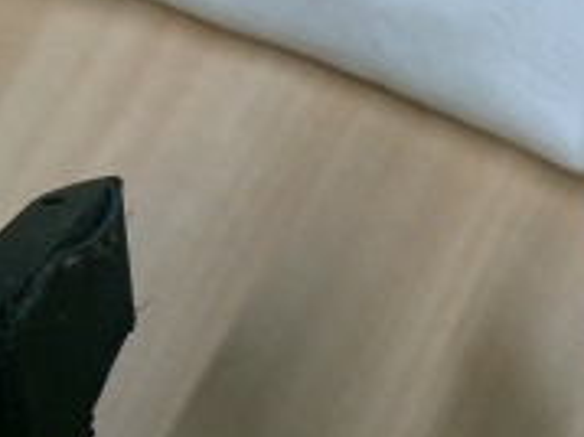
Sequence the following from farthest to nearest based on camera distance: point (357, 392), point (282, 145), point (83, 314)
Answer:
point (282, 145) → point (357, 392) → point (83, 314)

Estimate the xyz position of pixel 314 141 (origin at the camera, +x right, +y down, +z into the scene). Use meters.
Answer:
(0.005, -0.015, 0.137)

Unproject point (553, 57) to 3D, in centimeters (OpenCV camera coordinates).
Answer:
(4.9, -3.0, 13.2)

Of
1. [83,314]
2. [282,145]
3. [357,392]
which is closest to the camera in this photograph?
[83,314]

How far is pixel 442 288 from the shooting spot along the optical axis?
12.4 centimetres

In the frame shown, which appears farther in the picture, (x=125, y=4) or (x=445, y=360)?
(x=125, y=4)

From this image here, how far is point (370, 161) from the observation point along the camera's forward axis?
0.135 meters

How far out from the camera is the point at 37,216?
0.287 ft

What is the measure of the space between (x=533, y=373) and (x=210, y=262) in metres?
0.059

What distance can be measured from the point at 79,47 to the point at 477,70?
0.081 meters

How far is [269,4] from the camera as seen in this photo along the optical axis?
14.6 cm

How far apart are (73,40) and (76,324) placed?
3.42 inches

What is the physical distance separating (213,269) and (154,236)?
13mm

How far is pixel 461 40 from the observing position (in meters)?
0.136

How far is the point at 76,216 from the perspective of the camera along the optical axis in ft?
0.285

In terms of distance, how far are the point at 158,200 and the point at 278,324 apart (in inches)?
1.31

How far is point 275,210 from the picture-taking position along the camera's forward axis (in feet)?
0.432

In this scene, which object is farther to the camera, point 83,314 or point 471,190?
point 471,190

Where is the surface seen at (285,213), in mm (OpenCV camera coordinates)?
(-1, -1, 131)

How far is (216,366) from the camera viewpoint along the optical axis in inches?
4.73

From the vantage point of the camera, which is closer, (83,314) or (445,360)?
(83,314)

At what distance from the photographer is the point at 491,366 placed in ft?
0.386

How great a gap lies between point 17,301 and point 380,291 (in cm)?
6.8
